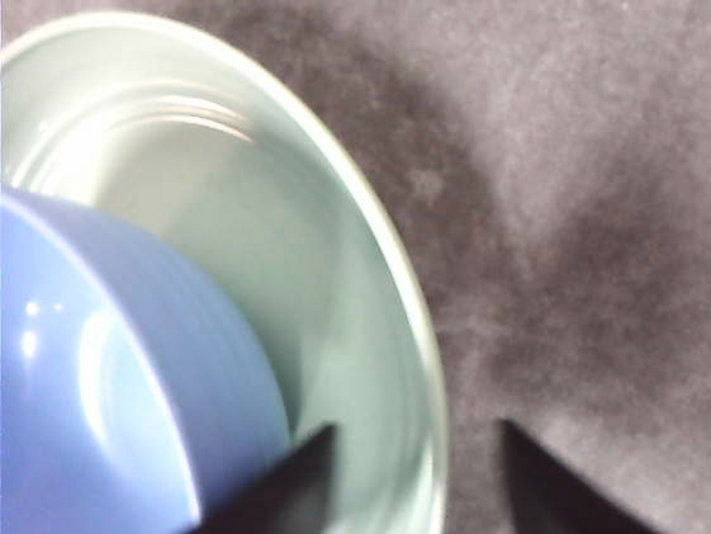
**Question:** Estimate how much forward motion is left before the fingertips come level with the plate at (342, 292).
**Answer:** ~1.9 centimeters

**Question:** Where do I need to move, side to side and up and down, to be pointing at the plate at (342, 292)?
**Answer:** 1.8 centimeters to the left, 2.7 centimeters up

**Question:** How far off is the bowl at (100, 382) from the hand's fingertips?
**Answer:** ~8.9 centimeters

